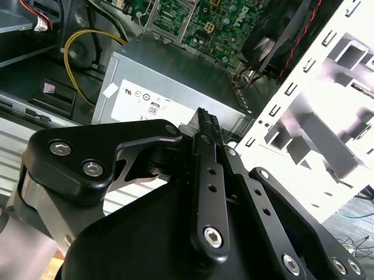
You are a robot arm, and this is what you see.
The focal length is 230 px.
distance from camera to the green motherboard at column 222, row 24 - 30.6 centimetres
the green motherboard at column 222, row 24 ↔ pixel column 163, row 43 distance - 8.3 centimetres
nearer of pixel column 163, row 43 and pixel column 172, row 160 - pixel column 172, row 160
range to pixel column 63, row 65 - 33.9 centimetres
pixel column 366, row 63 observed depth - 31.3 centimetres
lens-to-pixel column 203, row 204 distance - 7.4 centimetres
